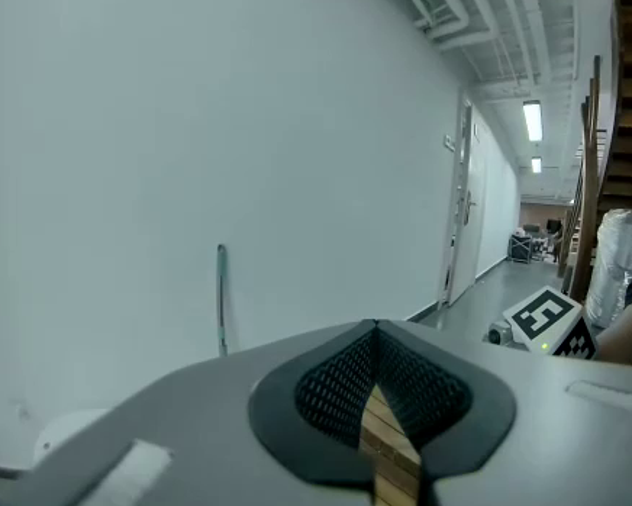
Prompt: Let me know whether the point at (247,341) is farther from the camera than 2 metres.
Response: no

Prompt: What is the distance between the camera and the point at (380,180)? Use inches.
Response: 39.8 inches

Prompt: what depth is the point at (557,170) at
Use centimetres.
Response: 220.5 centimetres

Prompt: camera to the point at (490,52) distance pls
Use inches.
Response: 38.5 inches

